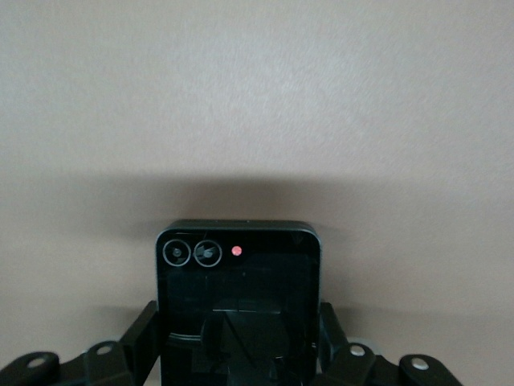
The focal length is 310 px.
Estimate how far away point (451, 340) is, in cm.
15.3
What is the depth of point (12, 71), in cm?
13.6
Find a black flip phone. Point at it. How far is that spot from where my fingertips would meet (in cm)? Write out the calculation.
Where the fingertips would meet: pixel (239, 314), depth ≈ 16.4 cm
Black flip phone: pixel (238, 281), depth ≈ 12.7 cm
Forward = object depth - fingertip depth = 12.7 - 16.4 = -3.7 cm
Right of the fingertips ≈ 0.2 cm
Down from the fingertips ≈ -2.7 cm
Distance = √(forward² + right² + down²) = √((-3.7)² + 0.2² + (-2.7)²) = 4.6 cm
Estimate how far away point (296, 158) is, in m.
0.141
